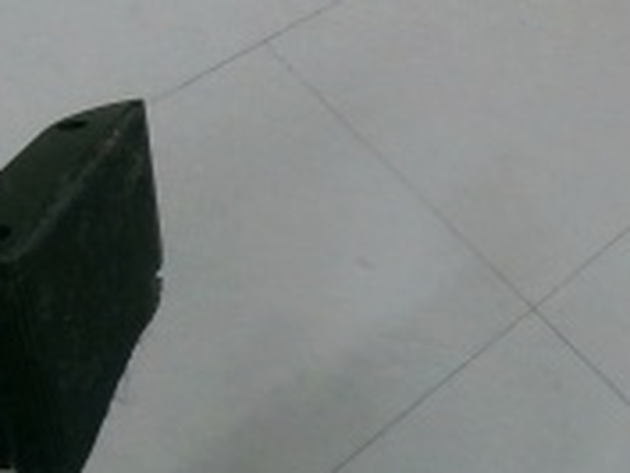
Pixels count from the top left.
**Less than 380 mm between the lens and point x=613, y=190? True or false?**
True.

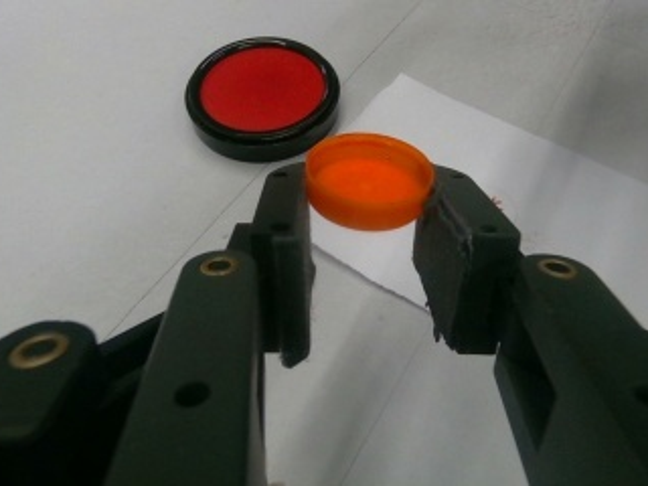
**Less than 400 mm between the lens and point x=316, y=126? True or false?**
True.

